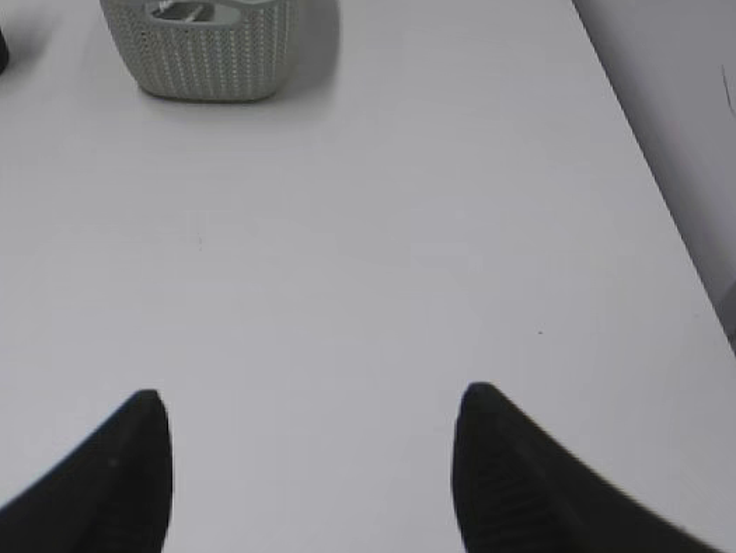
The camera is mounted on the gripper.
the basket at column 210, row 42 left/right of gripper	Left
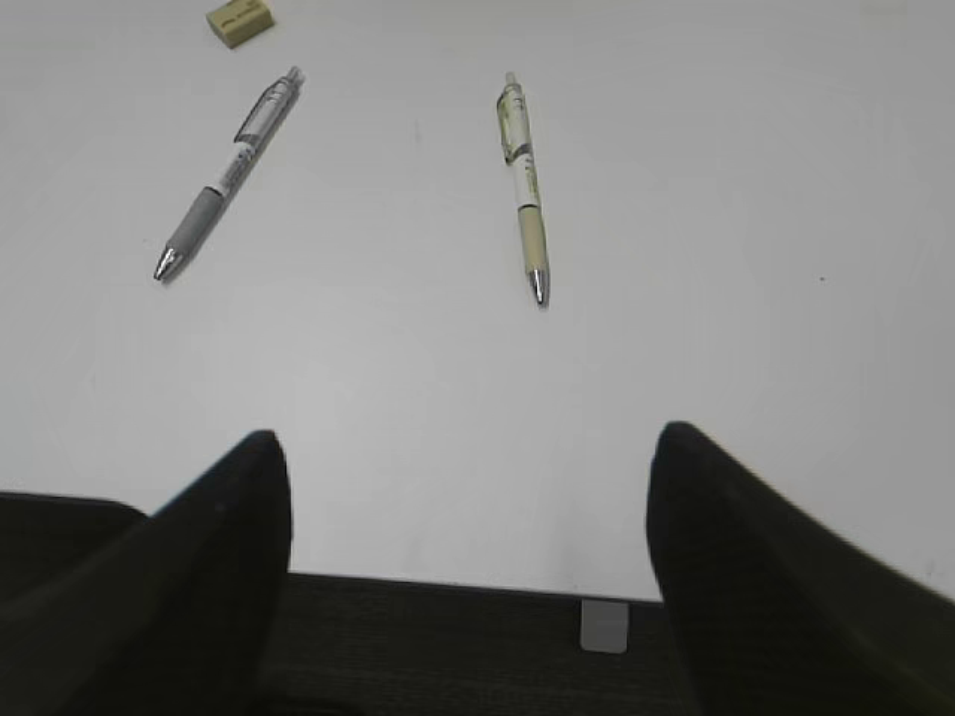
the eraser at column 240, row 26 left/right of gripper	Left
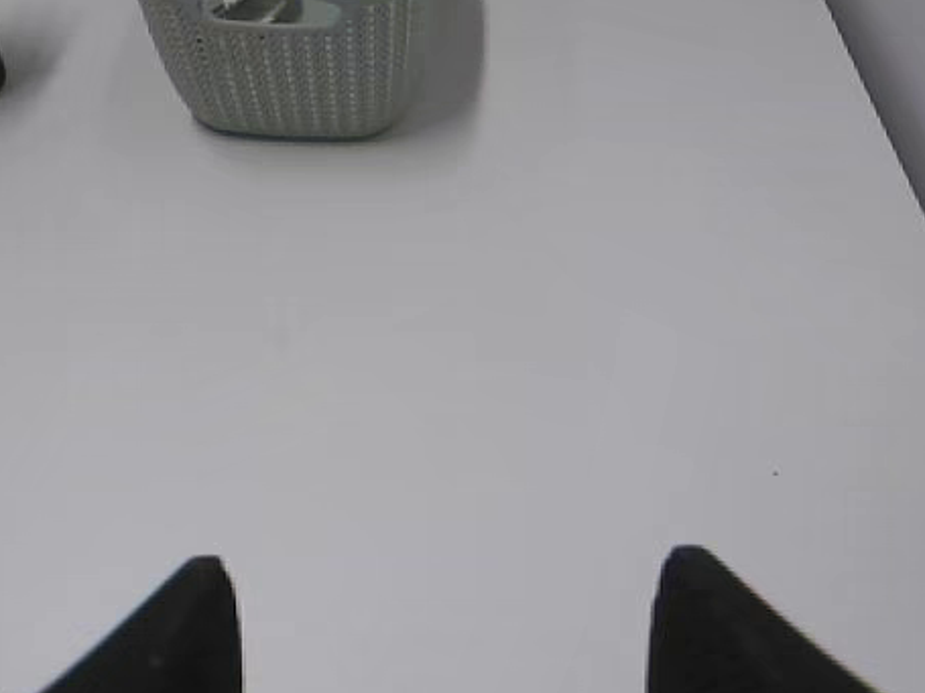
the basket at column 275, row 53 left/right of gripper	Left
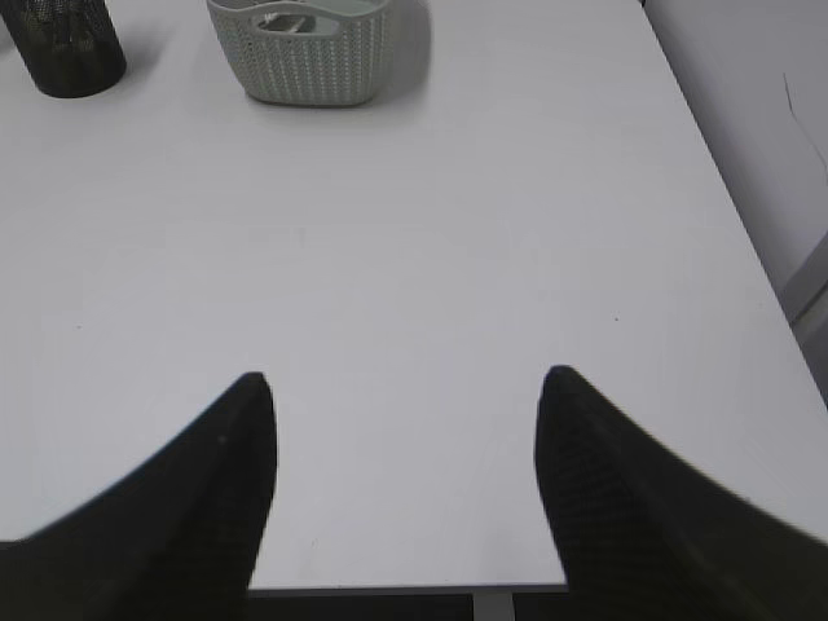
the basket at column 315, row 52 left/right of gripper	Left
